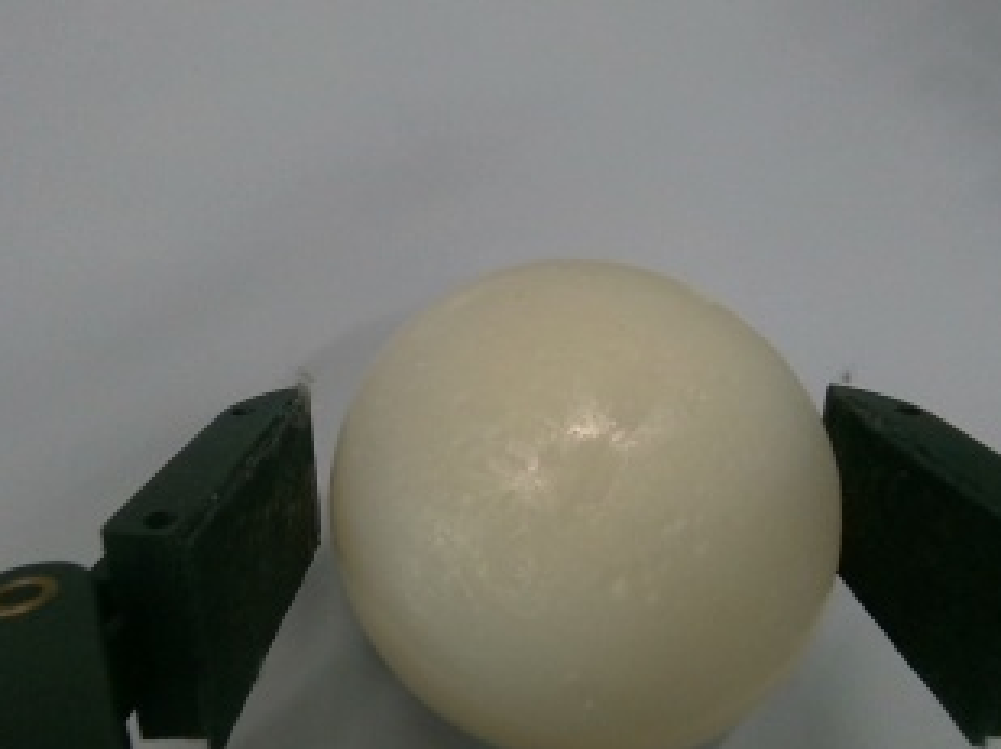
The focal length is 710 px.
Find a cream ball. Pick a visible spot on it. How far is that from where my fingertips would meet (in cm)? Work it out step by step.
Where the fingertips would meet: pixel (552, 436), depth ~ 11.4 cm
Cream ball: pixel (584, 491), depth ~ 8.3 cm
Ahead = object depth - fingertip depth = 8.3 - 11.4 = -3.1 cm
Right of the fingertips ~ 0.1 cm
Down from the fingertips ~ 0.4 cm
Distance = sqrt(ahead**2 + right**2 + down**2) = sqrt((-3.1)**2 + 0.1**2 + 0.4**2) = 3.1 cm
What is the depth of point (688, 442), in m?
0.086
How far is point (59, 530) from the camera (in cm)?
11.1
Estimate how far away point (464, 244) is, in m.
0.143
